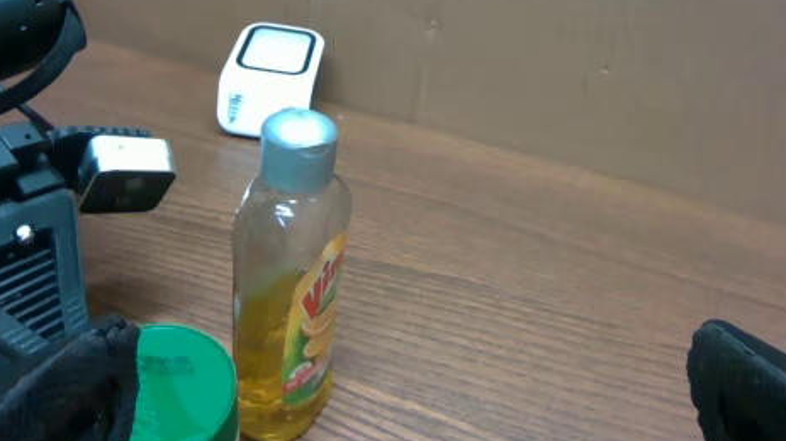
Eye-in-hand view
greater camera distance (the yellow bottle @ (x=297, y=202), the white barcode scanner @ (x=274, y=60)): the white barcode scanner
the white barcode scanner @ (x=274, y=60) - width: 9.0 cm
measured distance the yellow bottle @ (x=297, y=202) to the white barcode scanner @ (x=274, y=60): 37.2 cm
